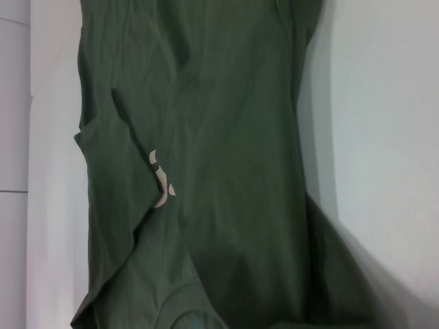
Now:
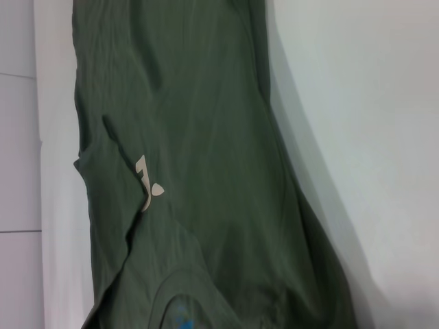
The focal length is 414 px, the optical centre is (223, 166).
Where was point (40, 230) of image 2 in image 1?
[26, 192]
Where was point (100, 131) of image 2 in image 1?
[108, 107]
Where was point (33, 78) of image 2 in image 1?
[27, 25]
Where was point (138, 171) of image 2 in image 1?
[152, 162]
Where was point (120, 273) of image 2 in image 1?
[122, 267]
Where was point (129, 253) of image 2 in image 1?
[134, 249]
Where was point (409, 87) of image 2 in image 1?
out of view
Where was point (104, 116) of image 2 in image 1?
[114, 90]
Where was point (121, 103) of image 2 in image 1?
[136, 81]
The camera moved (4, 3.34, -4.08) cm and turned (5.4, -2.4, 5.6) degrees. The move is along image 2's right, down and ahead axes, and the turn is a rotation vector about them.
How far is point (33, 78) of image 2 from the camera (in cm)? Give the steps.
In image 1: (27, 25)
Lens distortion: small
Corrected for the turn = (27, 25) rotated by (-5.4, 2.4, -5.6) degrees = (42, 87)
Shift in x = 42 - 33 = 9 px, too small to triangulate
Estimated depth ≈ 107.8 cm
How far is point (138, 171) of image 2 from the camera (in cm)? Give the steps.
In image 1: (152, 162)
Lens distortion: small
Corrected for the turn = (152, 162) rotated by (-5.4, 2.4, -5.6) degrees = (171, 207)
Shift in y = 207 - 171 = 36 px
Pixels from centre = 207 - 166 = 41 px
Depth = (focal length · move down - pixels from centre · move ahead) / shift = (414 · 3.34 - 41 · (-4.08)) / 36 = (1382.76 - (-167.28)) / 36 = 1550.04 / 36 = 43.1 cm
